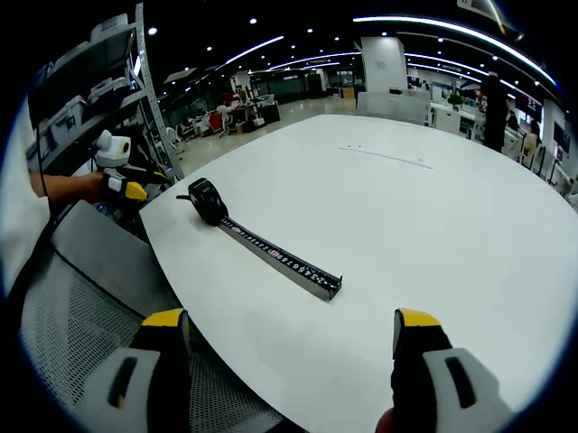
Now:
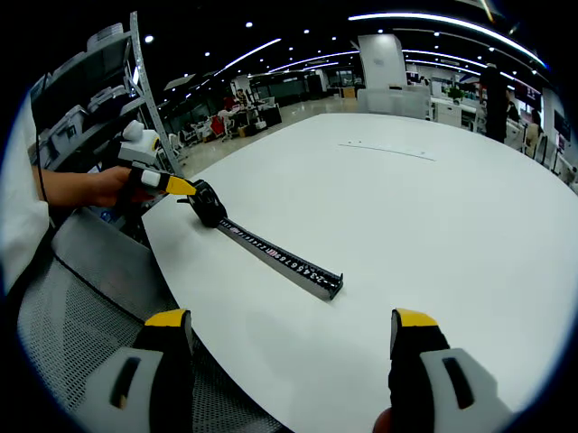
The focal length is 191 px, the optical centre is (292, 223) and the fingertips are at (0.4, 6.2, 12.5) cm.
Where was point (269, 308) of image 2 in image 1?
[271, 306]
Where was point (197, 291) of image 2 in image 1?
[199, 289]
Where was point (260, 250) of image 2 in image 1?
[262, 250]
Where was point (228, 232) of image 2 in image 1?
[229, 231]
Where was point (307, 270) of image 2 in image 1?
[308, 271]
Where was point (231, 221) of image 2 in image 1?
[233, 220]
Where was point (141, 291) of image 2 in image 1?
[142, 287]
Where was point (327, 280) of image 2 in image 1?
[327, 282]
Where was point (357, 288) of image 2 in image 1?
[355, 289]
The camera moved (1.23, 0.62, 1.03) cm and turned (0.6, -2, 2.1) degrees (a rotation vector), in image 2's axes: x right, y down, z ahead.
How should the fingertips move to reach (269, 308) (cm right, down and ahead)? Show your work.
Same point in image 1: (271, 306)
Lens distortion: small
Without the rotation = (271, 306) rotated by (-0.6, 2, -2.1) degrees = (281, 309)
Shift in x = 281 - 269 = 12 px
Pixels from centre = 281 - 292 = -11 px
Depth = (focal length × move right - pixels from centre × move ahead) / shift = (191 × 1.23 - (-11) × 1.03) / 12 = (234.93 - (-11.33)) / 12 = 246.26 / 12 = 20.5 cm
Right of the camera ≈ -2.7 cm
Down from the camera ≈ 9.8 cm
From the fingertips = (right, down, depth) - fingertips = (-2.7, 9.8, 20.5) - (0.4, 6.2, 12.5) = (-3.1, 3.6, 8.0) cm
Is that point where the fingertips would close? no
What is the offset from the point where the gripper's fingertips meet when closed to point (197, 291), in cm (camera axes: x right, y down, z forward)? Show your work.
Same point in image 1: (199, 289)
Lens distortion: too large to triangulate
Estimated depth ≈ 24.0 cm
Right of the camera ≈ -13.8 cm
Down from the camera ≈ 10.0 cm
From the fingertips = (right, down, depth) - fingertips = (-13.8, 10.0, 24.0) - (0.4, 6.2, 12.5) = (-14.2, 3.8, 11.5) cm
Is that point where the fingertips would close? no
